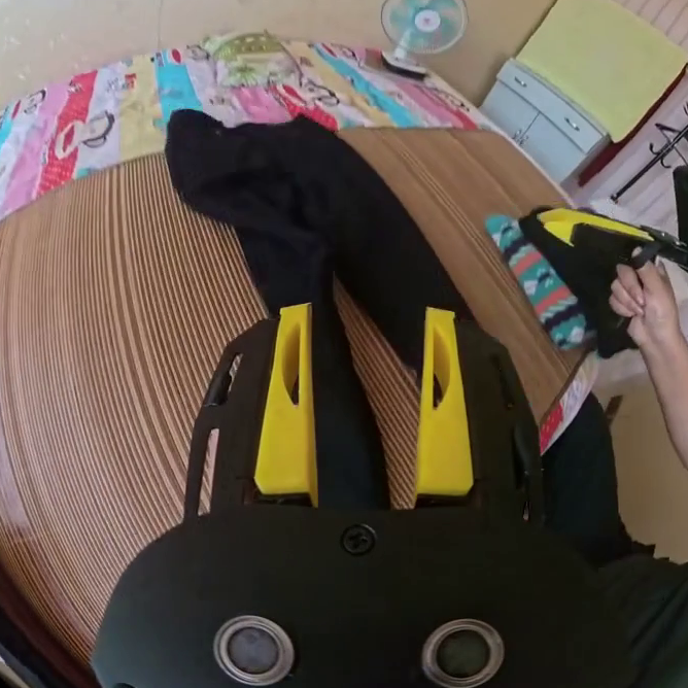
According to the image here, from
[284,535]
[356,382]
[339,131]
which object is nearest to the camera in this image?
[284,535]

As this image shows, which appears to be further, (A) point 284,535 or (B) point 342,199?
(B) point 342,199

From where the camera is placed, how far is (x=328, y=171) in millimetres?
533

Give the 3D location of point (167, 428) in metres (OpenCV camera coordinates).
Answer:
(-0.239, 0.118, 0.345)

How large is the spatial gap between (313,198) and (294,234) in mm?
110

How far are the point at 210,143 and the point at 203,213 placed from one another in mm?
188

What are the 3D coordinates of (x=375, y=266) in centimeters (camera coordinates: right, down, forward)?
(5.5, -13.6, 49.1)

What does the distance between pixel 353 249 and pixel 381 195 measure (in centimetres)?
15.7

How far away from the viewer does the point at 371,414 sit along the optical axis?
1.371ft

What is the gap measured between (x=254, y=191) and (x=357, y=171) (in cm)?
22.6

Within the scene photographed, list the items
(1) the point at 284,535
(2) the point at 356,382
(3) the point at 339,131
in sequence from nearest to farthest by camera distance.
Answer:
(1) the point at 284,535 < (2) the point at 356,382 < (3) the point at 339,131

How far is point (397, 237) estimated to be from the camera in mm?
514

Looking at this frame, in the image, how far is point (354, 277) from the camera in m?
0.488

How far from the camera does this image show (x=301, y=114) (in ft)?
2.113

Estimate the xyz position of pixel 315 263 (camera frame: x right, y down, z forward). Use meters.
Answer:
(-0.046, -0.129, 0.451)

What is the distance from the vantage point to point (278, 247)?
1.486ft

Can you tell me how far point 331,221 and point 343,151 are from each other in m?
0.225

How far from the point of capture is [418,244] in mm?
521

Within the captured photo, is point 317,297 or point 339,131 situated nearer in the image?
point 317,297

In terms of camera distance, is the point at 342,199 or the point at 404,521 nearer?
the point at 404,521

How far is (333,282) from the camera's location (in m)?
0.466

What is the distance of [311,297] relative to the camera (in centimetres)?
43.3

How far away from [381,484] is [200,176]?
0.609 metres
